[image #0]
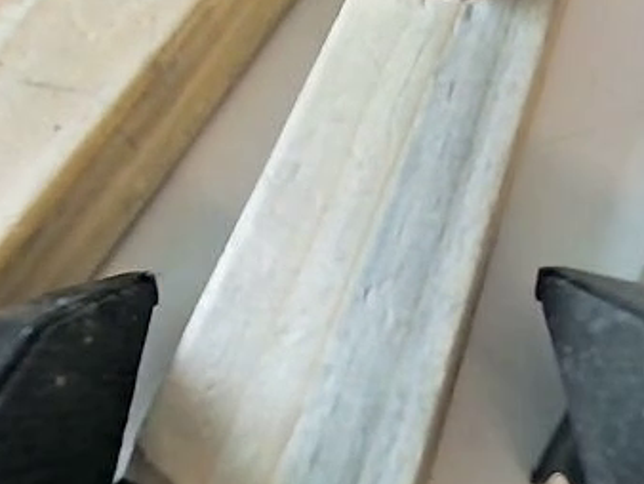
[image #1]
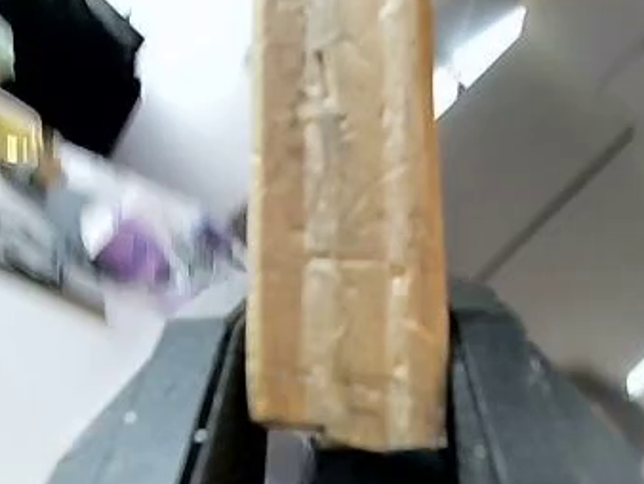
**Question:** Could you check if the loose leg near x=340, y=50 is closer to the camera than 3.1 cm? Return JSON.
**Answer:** {"answer": false}

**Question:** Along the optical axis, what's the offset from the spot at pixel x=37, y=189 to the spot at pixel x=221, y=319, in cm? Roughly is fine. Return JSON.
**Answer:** {"answer_cm": -85}

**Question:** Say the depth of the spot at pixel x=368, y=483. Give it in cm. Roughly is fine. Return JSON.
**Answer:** {"answer_cm": 7}

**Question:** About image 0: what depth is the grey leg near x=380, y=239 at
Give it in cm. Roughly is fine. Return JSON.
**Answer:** {"answer_cm": 9}

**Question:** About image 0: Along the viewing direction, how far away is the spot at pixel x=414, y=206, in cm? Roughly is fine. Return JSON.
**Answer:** {"answer_cm": 10}

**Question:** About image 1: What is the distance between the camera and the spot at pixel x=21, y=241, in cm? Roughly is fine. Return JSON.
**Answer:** {"answer_cm": 77}

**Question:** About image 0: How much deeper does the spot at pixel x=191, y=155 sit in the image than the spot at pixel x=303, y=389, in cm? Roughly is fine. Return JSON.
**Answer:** {"answer_cm": 4}

